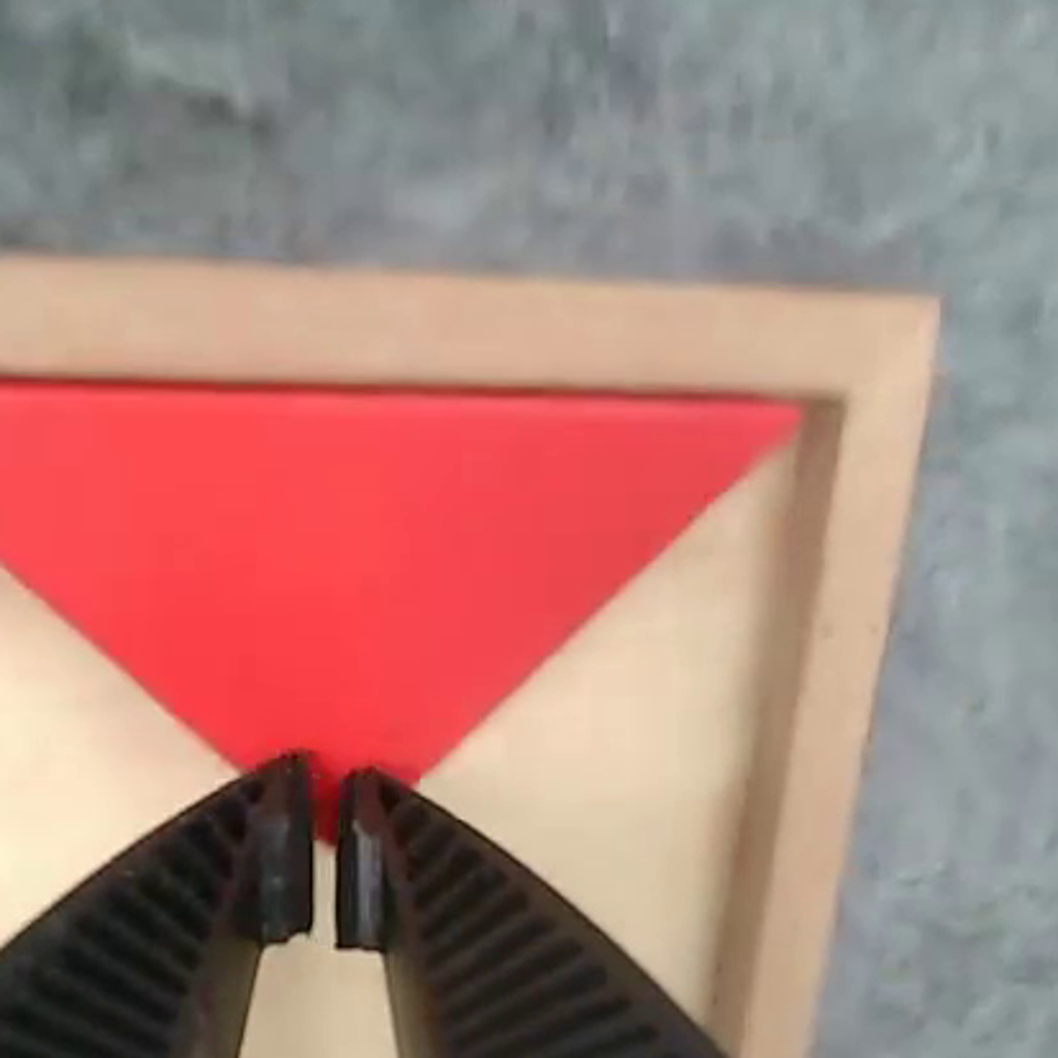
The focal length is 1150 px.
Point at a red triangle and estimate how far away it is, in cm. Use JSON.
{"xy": [331, 575], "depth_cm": 12.4}
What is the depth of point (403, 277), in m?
0.116
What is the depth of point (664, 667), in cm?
14.0
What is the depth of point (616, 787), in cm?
14.4
